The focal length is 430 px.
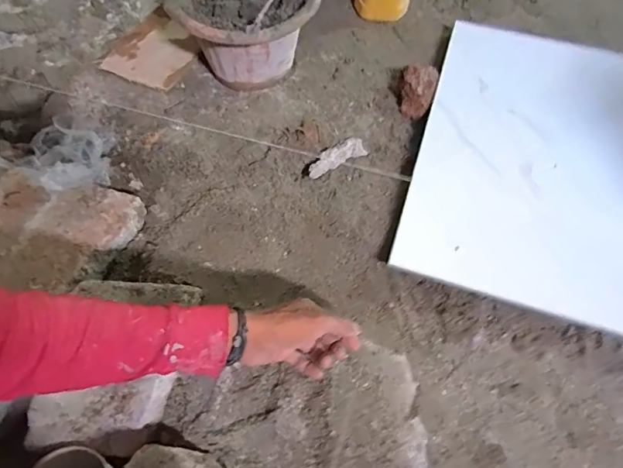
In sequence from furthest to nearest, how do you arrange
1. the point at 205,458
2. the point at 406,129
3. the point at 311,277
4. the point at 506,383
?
the point at 406,129 > the point at 311,277 > the point at 506,383 > the point at 205,458

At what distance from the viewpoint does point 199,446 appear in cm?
48.2

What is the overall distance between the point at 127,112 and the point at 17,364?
512 mm

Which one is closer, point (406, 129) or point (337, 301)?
point (337, 301)

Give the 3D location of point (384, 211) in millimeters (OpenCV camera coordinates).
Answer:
(108, -34, 640)

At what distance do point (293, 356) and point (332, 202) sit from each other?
0.818ft

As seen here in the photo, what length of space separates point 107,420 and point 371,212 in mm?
428

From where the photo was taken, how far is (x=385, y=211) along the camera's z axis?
639 millimetres

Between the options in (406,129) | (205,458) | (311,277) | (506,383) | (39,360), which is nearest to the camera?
(39,360)

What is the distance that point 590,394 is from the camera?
53.0 cm

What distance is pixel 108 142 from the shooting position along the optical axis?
0.711 m

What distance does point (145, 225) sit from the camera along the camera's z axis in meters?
0.666

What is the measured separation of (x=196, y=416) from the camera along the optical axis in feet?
1.653

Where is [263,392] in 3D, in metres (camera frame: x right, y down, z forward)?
(-0.057, 0.187, 0.512)

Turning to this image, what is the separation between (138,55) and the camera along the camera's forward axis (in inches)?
31.76

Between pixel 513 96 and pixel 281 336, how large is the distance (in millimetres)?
585

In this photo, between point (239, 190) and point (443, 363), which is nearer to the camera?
point (443, 363)

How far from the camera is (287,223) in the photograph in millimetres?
640

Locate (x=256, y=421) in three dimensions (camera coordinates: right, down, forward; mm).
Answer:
(-63, 214, 495)

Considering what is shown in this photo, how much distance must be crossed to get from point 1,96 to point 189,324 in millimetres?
690

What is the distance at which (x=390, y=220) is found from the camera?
2.057 ft

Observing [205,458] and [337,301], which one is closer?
[205,458]

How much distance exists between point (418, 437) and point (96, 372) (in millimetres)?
339
